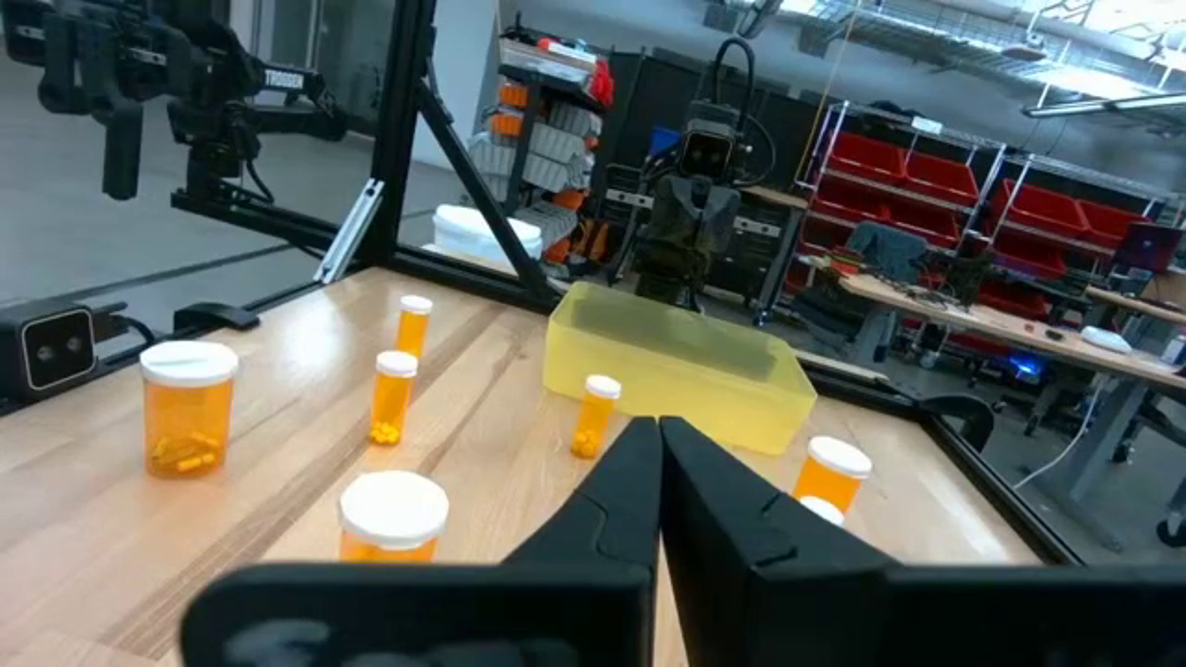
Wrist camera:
The nearer to the camera, of the white cap located at <393, 506> and the small amber medicine bottle located at <603, 388>, is the white cap.
A grasp on the white cap located at <393, 506> requires a jaw opening of about 4 cm.
